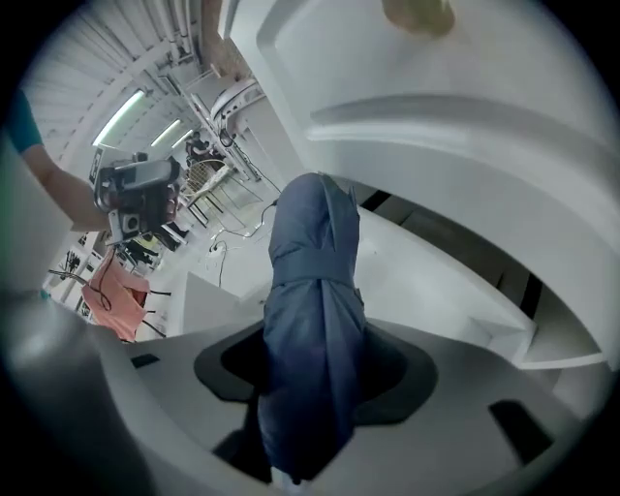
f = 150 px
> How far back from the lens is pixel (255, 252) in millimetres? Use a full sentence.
Pixel (255, 252) appears at a camera distance of 1036 mm.
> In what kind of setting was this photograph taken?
An indoor workspace
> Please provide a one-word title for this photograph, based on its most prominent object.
Umbrella
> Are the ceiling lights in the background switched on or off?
The ceiling lights are switched on.
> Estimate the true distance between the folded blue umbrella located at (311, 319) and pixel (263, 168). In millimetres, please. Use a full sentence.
Between the folded blue umbrella located at (311, 319) and pixel (263, 168), the distance is 1047 mm.
